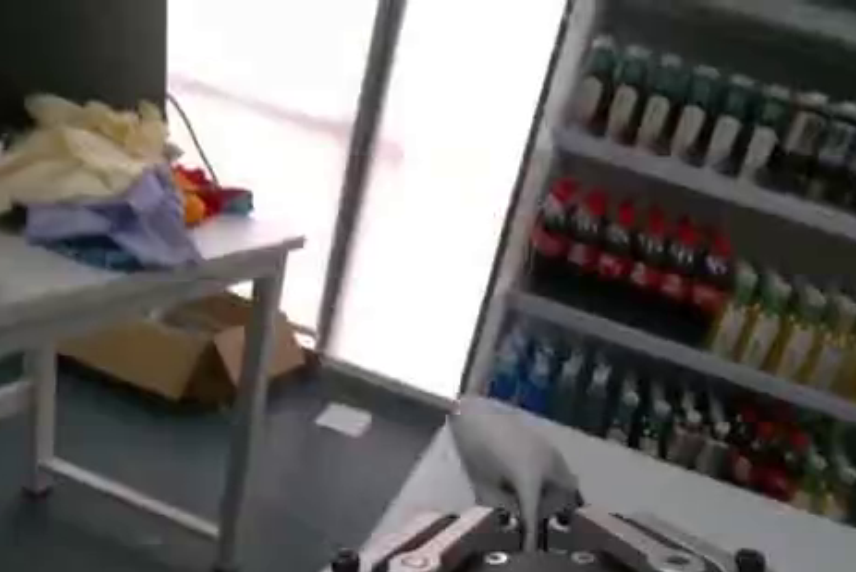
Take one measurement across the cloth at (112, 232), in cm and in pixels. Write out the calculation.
Actual size ≈ 15.6 cm
Edges: (60, 249), (182, 211)
Size in pixels = √((182 − 60)² + (249 − 211)²) = 128 px
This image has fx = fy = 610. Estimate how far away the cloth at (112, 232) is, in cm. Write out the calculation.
Depth = focal length × actual size / size in pixels = 610 × 15.6 / 128 = 74.3 cm
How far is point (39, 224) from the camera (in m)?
0.696
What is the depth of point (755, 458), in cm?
136.3
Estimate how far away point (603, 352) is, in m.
1.563
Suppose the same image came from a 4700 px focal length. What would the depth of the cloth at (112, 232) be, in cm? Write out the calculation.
Depth = focal length × actual size / size in pixels = 4700 × 15.6 / 128 = 572.8 cm
